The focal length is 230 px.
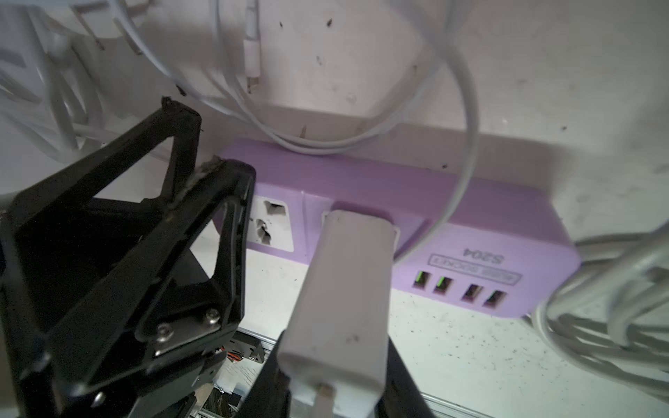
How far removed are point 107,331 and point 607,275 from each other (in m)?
0.187

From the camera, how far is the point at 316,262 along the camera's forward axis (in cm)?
7.4

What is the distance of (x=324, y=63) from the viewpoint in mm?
81

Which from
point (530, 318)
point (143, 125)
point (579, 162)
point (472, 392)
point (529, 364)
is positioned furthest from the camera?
point (472, 392)

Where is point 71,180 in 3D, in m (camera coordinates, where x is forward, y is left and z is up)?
(0.094, 0.105, 0.009)

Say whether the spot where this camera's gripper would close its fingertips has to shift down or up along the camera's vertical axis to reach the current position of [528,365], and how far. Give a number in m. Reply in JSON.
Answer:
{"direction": "down", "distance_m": 0.063}

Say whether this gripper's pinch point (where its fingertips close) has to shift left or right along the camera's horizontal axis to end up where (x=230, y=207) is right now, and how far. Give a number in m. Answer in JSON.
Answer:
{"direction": "left", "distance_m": 0.039}

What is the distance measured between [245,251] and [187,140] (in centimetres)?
5.9

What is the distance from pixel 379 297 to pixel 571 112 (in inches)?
3.12

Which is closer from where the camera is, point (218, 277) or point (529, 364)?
point (218, 277)

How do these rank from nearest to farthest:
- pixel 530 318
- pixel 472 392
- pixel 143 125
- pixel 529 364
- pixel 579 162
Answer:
pixel 579 162, pixel 143 125, pixel 530 318, pixel 529 364, pixel 472 392

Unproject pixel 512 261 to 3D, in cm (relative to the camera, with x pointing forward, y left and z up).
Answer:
(8.0, -6.1, -1.8)

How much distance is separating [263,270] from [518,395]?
253mm

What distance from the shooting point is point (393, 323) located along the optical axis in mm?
188

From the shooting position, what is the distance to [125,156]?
101 mm

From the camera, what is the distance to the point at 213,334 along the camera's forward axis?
0.102 meters

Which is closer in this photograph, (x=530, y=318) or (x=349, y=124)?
(x=349, y=124)

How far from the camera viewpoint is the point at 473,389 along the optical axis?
233 mm

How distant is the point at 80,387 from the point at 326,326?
68mm

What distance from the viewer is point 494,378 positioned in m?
0.205

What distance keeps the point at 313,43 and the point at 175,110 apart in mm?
71

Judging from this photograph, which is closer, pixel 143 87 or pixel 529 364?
pixel 143 87

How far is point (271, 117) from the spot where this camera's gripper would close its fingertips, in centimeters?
8.9

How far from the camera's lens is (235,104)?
0.331 feet

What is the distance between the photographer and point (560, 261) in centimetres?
7.5

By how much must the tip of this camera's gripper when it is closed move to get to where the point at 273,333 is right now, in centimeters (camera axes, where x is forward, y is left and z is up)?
(19.1, 7.2, -9.6)

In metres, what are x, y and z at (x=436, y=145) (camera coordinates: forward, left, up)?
(0.089, -0.039, 0.021)
